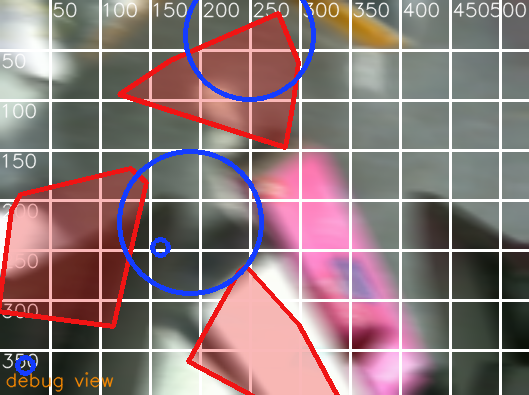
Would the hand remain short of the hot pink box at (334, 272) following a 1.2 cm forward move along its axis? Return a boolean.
true

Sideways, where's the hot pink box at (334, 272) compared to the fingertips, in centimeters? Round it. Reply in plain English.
Compared with the fingertips, the hot pink box at (334, 272) sits off to the side by 2 cm right.

